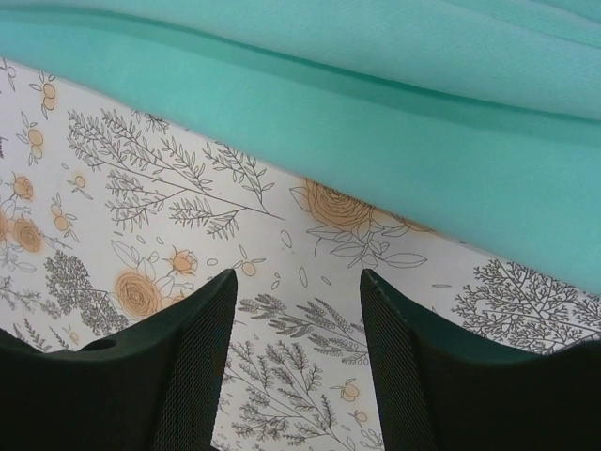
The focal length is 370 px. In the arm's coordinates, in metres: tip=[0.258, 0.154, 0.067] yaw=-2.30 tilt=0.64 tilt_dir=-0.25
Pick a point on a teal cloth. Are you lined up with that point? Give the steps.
Teal cloth: pixel (501, 178)
Where the gripper would land, going straight down: (332, 235)
Offset right in the image ≈ 0.076 m
Offset up in the image ≈ 0.037 m
Image right, in the arm's axes = (cos(yaw), sin(yaw)) = (cos(-2.30), sin(-2.30)) = (-0.666, -0.746)
Image up, in the arm's axes = (-sin(yaw), cos(yaw)) = (0.746, -0.666)
Move = offset right · image right + offset up · image up = 0.076 · (-0.666, -0.746) + 0.037 · (0.746, -0.666) = (-0.023, -0.081) m
New position = tip + move = (0.258, 0.154) + (-0.023, -0.081) = (0.235, 0.073) m
Distance to move = √((-0.023)² + (-0.081)²) = 0.084 m
Lined up (within 0.02 m)? 0.084 ≥ 0.02, so no
